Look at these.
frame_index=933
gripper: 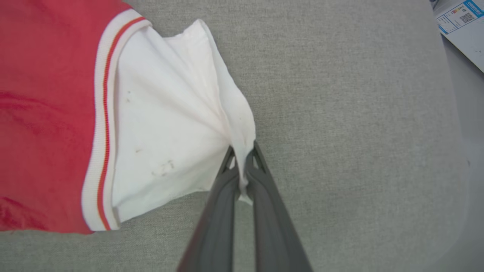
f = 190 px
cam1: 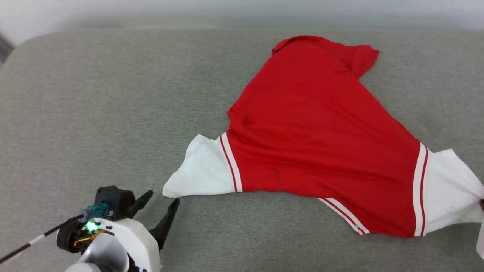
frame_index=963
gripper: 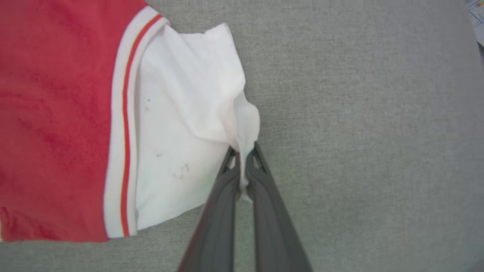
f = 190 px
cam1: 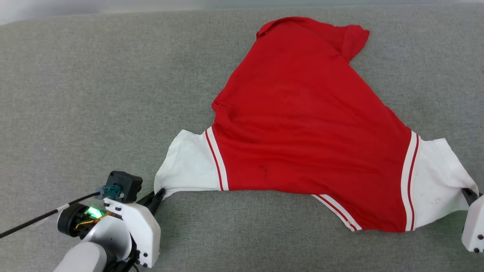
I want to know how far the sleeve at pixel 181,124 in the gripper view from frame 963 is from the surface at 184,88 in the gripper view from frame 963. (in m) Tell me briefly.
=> Roughly 0.025 m in a straight line.
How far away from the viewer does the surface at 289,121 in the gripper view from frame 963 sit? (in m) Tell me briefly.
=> Estimated at 0.138 m.
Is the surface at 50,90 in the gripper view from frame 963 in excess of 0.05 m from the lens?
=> Yes
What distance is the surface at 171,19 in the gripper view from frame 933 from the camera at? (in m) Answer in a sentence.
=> It's 0.144 m away.
